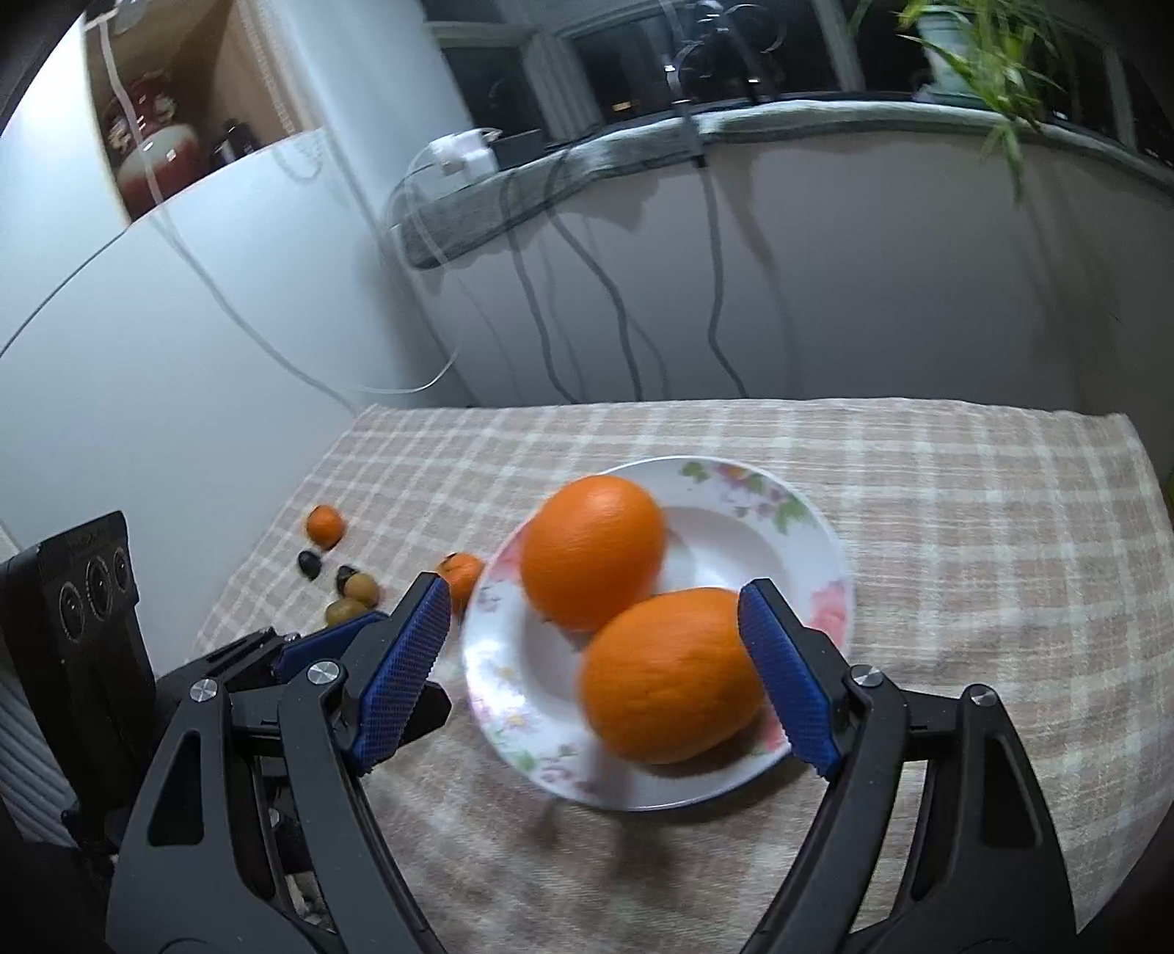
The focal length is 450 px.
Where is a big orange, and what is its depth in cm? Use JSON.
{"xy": [593, 551], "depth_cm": 18.3}
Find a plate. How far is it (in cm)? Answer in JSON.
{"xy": [739, 525], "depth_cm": 21.7}
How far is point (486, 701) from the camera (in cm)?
17.8
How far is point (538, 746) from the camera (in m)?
0.16
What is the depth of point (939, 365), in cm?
37.3
